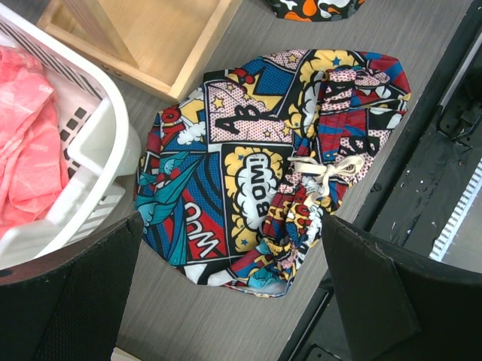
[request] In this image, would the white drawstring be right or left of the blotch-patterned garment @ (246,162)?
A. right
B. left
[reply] A. right
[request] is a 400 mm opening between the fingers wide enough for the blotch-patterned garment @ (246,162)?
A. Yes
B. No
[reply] A. Yes
